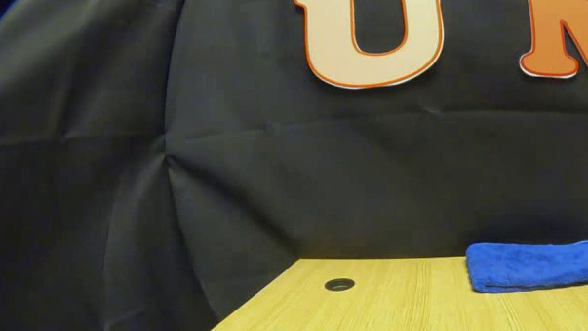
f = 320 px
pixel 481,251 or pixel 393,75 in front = pixel 481,251
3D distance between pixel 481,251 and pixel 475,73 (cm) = 39
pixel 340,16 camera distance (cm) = 59
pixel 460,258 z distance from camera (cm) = 53
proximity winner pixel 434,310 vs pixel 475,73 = pixel 434,310
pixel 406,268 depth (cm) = 54
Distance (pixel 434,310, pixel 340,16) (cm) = 65
